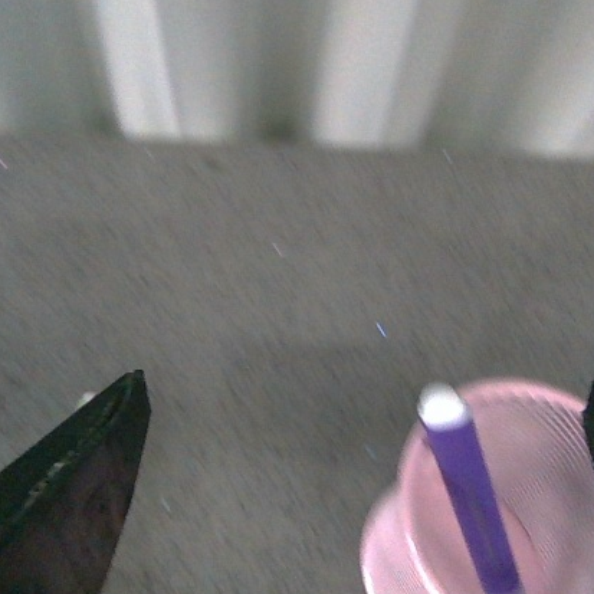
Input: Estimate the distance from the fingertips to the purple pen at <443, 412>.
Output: Something like 8.0 cm.
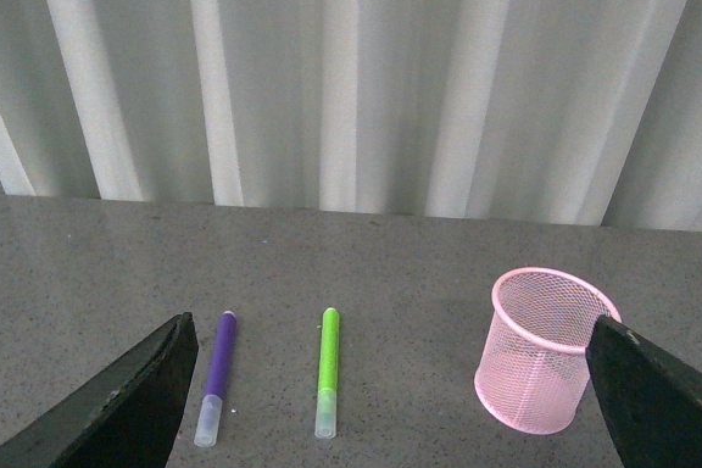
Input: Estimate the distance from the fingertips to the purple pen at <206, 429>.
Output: Something like 30.5 cm.
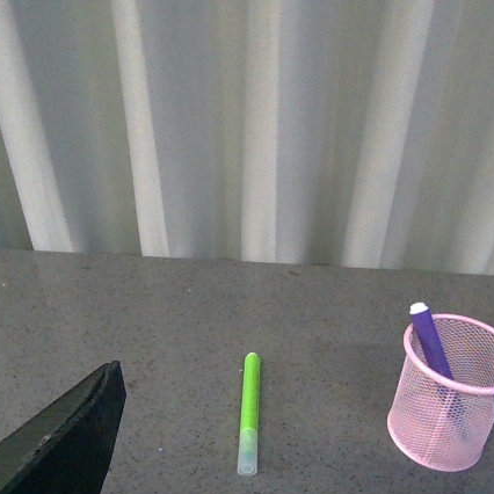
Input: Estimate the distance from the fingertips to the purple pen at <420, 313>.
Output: Something like 28.9 cm.
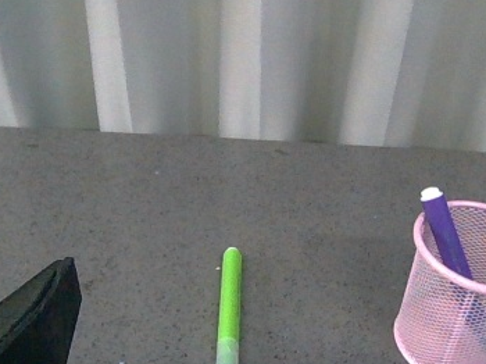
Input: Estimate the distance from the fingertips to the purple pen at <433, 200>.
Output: Something like 28.9 cm.
